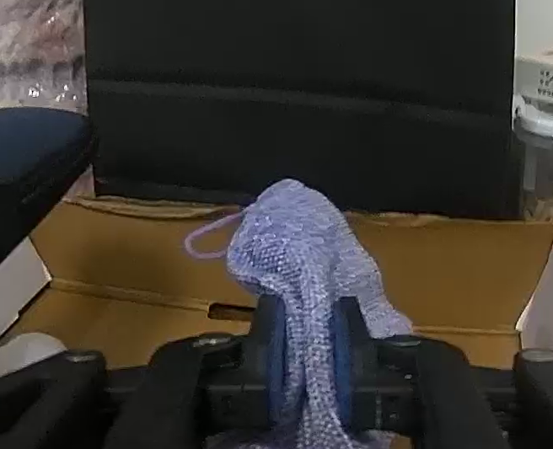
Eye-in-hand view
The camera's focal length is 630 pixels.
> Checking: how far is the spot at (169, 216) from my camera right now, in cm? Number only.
34.4
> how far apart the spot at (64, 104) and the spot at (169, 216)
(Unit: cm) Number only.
11.4
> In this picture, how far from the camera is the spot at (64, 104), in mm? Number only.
386
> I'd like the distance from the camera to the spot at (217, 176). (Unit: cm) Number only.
36.3
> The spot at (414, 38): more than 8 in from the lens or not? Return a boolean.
true
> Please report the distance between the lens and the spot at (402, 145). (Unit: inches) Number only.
12.2
